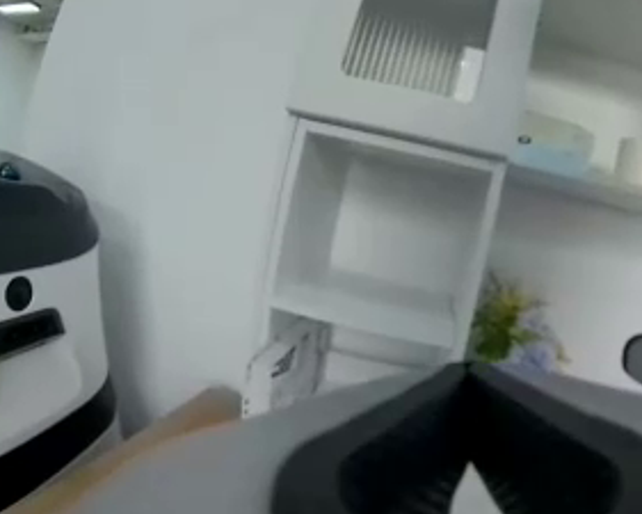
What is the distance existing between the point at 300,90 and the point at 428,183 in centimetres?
33.7

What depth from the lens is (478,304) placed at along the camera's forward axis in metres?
0.629

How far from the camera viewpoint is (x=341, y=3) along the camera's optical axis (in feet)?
1.365

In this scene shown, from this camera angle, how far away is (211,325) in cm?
87.4

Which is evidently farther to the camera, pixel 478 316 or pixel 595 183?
pixel 478 316

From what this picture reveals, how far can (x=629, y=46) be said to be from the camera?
411 mm

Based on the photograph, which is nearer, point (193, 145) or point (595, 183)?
point (595, 183)

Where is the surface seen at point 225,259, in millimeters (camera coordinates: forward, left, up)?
(833, 220, -7)

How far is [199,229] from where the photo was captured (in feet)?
2.770

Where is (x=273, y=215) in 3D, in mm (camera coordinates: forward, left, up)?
(507, 69, 57)

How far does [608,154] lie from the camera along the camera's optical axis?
1.734ft

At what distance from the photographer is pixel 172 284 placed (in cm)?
89.3

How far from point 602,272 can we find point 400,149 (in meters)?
0.541

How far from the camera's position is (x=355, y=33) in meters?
0.420

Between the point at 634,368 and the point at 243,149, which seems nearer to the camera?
the point at 634,368

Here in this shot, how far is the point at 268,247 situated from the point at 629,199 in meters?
0.584

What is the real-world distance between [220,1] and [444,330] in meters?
0.904

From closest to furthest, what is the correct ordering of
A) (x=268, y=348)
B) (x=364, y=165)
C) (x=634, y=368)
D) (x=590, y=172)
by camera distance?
(x=634, y=368) < (x=590, y=172) < (x=268, y=348) < (x=364, y=165)

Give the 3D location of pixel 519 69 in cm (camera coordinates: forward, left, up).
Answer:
(35.8, -25.0, 25.0)

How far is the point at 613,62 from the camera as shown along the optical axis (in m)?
0.487

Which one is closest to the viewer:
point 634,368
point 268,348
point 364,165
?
point 634,368

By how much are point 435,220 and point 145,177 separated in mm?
720

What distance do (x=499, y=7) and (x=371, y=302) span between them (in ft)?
1.646
